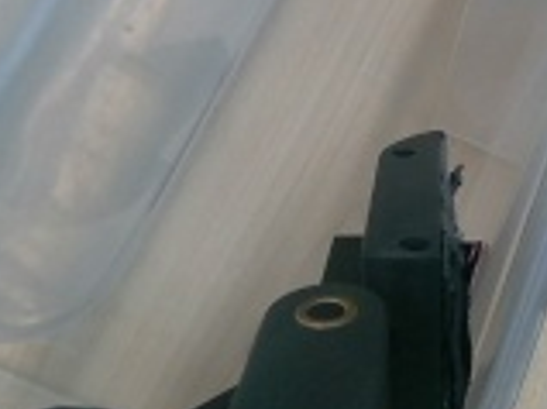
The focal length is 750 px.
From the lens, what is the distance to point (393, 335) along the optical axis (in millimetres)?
80

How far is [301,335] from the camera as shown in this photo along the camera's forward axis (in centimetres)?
7.3

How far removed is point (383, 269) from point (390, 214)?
11mm

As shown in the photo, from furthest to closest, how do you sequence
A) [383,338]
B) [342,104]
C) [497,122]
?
[342,104]
[497,122]
[383,338]

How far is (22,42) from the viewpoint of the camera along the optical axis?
0.657 ft

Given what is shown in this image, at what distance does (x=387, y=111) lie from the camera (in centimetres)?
18.7

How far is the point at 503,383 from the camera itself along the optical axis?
0.079 meters

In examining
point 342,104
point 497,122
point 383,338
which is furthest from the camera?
point 342,104

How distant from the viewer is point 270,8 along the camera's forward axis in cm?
19.7

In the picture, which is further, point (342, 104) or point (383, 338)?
point (342, 104)

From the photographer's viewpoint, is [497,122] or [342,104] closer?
[497,122]

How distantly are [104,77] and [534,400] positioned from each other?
13.0 cm

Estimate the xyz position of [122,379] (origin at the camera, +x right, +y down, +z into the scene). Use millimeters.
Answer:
(-32, 39, 176)

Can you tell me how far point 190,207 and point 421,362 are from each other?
0.113 m

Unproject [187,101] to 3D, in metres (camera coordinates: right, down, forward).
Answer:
(-0.020, -0.025, 0.192)

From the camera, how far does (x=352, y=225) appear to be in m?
0.179

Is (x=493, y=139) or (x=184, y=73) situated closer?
(x=493, y=139)

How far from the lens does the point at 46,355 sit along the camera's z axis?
0.585 feet

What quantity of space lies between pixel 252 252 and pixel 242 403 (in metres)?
0.117

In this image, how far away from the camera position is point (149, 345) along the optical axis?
0.177 metres

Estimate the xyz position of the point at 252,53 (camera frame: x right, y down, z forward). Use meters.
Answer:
(-0.004, -0.038, 0.194)

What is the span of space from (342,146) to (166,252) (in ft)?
0.158
